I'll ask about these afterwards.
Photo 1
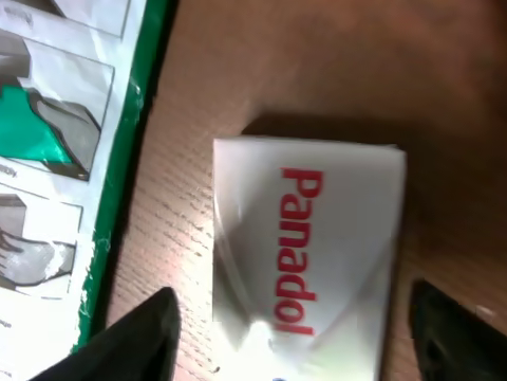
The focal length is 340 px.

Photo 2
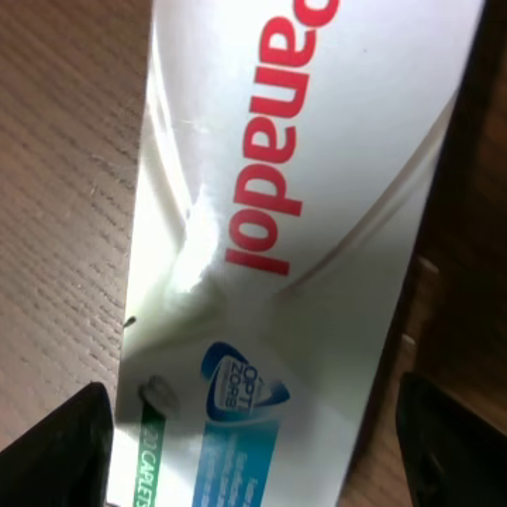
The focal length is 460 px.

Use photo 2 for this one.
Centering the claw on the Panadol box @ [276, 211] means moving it 1cm right and 4cm up.
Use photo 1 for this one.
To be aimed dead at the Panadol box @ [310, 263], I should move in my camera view up.
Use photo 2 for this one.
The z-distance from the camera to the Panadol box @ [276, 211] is 8cm.
